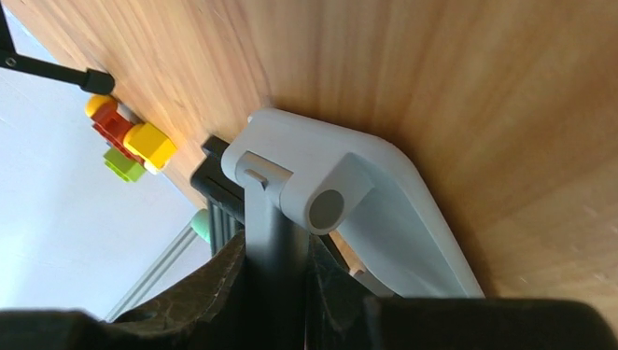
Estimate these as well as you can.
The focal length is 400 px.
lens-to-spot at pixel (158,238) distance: 0.907 m
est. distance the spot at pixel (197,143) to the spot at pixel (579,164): 0.234 m
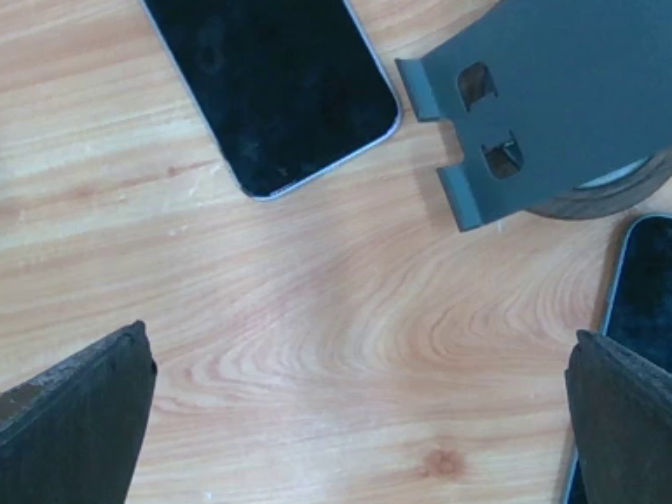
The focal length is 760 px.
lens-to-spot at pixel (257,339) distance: 0.303 m
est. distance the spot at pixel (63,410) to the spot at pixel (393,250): 0.202 m
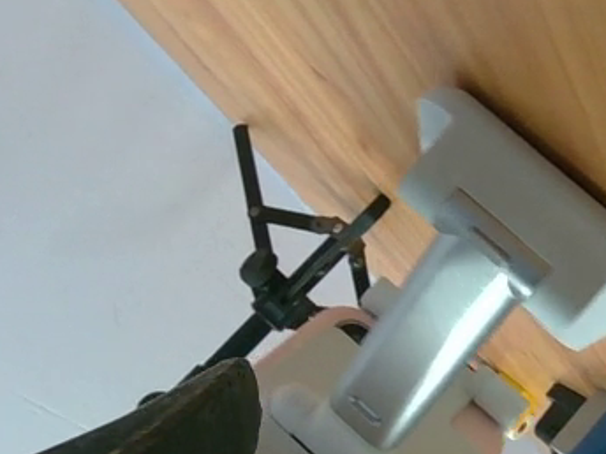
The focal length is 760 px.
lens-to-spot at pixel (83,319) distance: 0.561 m
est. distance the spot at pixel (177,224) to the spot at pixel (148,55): 0.118 m
